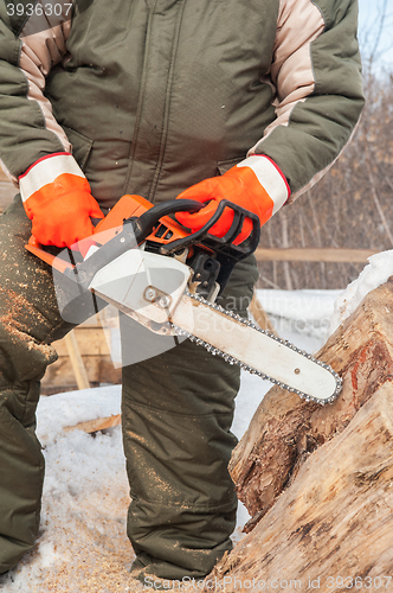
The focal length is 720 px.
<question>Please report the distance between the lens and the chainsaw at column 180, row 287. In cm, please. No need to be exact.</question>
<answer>144 cm</answer>
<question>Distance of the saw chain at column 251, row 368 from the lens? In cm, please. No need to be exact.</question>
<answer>149 cm</answer>
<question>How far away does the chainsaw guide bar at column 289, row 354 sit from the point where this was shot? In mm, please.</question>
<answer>1459 mm</answer>
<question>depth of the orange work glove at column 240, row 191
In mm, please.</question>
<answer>1505 mm</answer>
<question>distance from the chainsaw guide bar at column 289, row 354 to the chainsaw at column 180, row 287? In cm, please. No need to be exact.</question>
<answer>26 cm</answer>
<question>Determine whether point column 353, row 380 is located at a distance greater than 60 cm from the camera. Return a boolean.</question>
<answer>true</answer>
